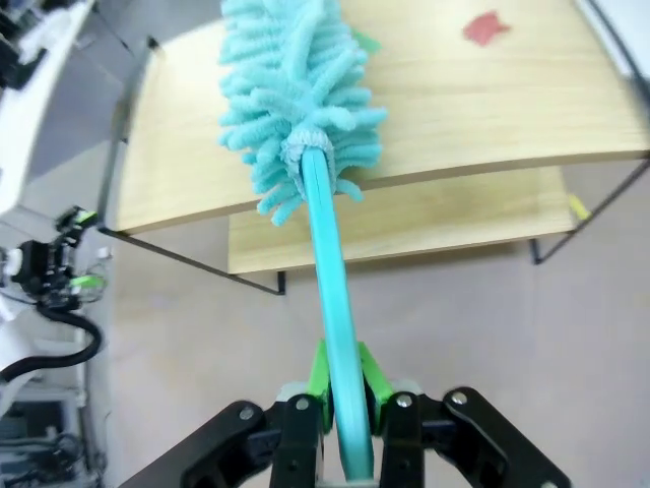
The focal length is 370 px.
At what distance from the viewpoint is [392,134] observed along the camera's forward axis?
8.29 inches

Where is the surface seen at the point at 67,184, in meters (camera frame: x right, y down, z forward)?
(-1.822, -0.480, 2.143)

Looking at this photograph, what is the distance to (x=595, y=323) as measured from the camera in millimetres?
429

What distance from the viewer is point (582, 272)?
0.452 m

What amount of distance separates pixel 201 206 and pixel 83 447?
84.21 inches

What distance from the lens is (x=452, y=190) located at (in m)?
0.376

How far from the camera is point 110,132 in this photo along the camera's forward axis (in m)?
2.101

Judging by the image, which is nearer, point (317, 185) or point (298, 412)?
point (298, 412)

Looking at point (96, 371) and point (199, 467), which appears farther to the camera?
point (96, 371)

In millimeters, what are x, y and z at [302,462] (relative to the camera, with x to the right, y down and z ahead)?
(-5, 53, 83)

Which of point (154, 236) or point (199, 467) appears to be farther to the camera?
point (154, 236)

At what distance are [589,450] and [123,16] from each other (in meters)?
4.040

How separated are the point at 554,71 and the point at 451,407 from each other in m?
0.225

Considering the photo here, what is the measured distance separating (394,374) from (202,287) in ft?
1.164

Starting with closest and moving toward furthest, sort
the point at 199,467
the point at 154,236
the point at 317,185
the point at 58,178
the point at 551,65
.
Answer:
the point at 199,467 → the point at 317,185 → the point at 551,65 → the point at 154,236 → the point at 58,178

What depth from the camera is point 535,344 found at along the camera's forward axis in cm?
45.2

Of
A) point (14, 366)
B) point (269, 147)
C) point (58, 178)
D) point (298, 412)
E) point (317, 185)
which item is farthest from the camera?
point (58, 178)

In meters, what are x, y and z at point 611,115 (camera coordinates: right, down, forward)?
(0.187, -0.089, 0.173)

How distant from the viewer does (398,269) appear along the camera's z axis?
0.535 meters

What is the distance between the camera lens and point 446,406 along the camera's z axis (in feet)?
0.326

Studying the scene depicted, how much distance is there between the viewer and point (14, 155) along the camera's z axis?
1.030 m

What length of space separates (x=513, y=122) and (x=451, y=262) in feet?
1.128

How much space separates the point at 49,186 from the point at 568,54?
120.84 inches
